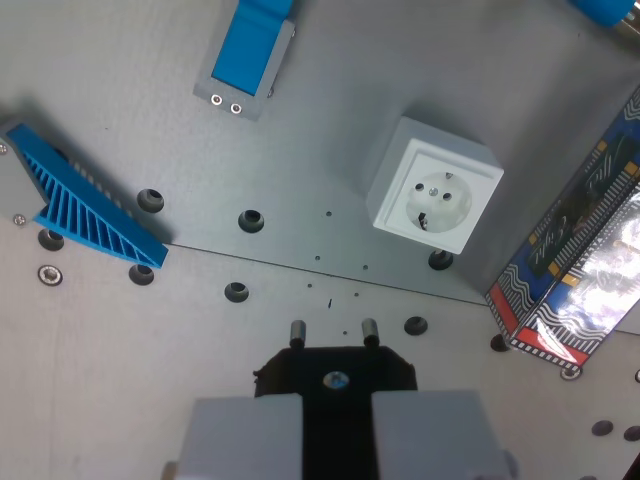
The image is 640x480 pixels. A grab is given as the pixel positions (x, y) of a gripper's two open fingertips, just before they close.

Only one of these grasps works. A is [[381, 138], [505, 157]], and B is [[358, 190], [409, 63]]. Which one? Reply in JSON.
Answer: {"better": "A", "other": "slips"}

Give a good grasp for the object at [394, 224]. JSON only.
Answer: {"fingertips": [[396, 236], [457, 122]]}

